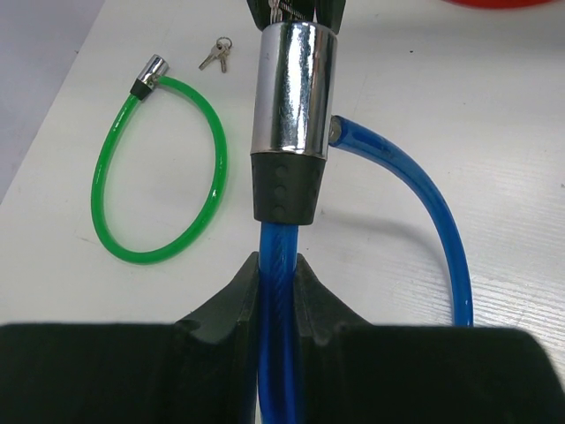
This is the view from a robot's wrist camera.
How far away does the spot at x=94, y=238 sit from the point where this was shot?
Approx. 395mm.
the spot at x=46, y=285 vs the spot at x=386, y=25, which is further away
The spot at x=46, y=285.
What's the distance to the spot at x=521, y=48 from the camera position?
Approx. 288mm.
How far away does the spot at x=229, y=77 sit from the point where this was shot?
Approx. 396mm.
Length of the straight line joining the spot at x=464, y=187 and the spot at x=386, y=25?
Approx. 189mm.
